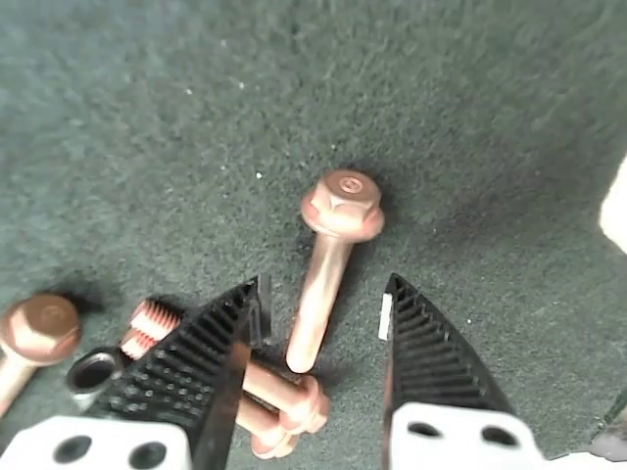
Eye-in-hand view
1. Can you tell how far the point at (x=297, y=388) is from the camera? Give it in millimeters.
Roughly 162 mm from the viewpoint.
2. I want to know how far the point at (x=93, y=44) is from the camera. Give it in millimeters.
96 mm from the camera.
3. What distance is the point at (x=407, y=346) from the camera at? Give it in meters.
It's 0.107 m away.
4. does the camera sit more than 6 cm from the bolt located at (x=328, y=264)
Yes
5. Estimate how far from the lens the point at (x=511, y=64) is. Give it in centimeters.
10.4 cm, roughly.
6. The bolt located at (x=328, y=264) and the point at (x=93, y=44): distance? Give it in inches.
3.1 in or so.
